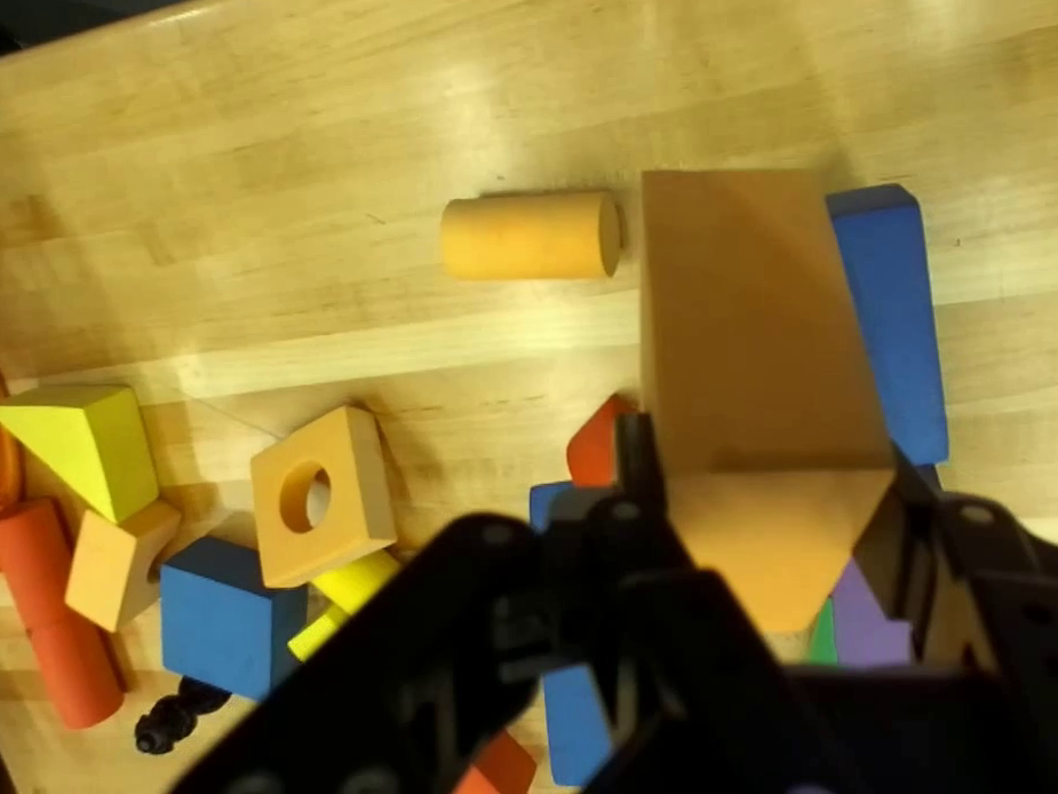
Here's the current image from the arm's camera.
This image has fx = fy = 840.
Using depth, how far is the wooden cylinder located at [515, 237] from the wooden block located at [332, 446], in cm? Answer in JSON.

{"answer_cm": 15.6}

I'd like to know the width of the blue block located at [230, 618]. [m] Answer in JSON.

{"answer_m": 0.081}

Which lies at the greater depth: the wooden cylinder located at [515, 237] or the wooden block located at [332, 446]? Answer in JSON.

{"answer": "wooden block"}

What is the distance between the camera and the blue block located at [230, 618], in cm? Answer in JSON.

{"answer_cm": 48.4}

